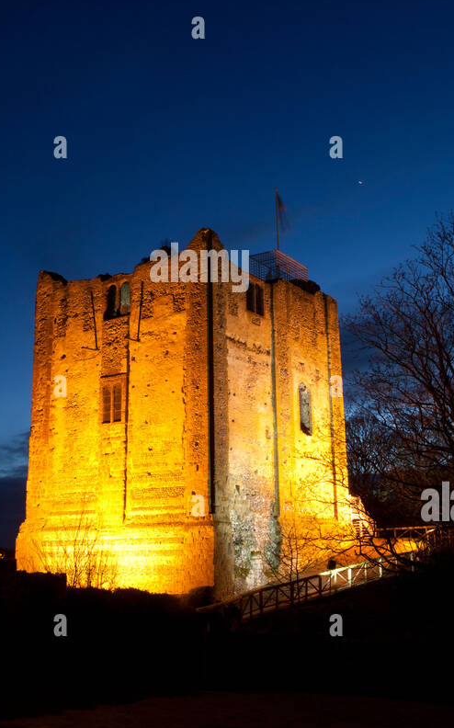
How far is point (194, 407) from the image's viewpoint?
88.8 feet

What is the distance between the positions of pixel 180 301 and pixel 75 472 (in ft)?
23.3

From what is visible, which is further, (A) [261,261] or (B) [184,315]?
(A) [261,261]

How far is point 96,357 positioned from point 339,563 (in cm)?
1153

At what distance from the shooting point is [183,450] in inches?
1056

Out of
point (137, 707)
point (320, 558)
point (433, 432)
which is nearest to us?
point (137, 707)

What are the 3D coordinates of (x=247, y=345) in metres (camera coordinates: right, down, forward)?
(0.73, -0.67, 29.33)

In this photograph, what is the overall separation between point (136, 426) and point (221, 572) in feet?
18.4

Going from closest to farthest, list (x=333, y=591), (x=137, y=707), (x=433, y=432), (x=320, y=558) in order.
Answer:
(x=137, y=707) → (x=433, y=432) → (x=333, y=591) → (x=320, y=558)

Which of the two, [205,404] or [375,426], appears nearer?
[375,426]

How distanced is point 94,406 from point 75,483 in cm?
275

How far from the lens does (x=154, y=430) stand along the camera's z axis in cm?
2753

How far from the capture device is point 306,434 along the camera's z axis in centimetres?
3161

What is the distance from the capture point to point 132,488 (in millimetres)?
27361

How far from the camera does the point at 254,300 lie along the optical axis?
99.3 ft

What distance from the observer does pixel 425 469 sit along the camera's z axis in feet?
56.2

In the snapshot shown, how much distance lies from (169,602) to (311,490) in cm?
955

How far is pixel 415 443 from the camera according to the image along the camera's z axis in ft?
56.0

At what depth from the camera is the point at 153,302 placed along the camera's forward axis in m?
28.6

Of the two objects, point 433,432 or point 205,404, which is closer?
point 433,432

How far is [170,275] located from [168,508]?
26.1 ft

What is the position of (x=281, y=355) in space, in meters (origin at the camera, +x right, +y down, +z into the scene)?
(2.04, -0.33, 30.82)

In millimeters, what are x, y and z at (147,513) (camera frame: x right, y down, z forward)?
(-2585, 4830, 26799)
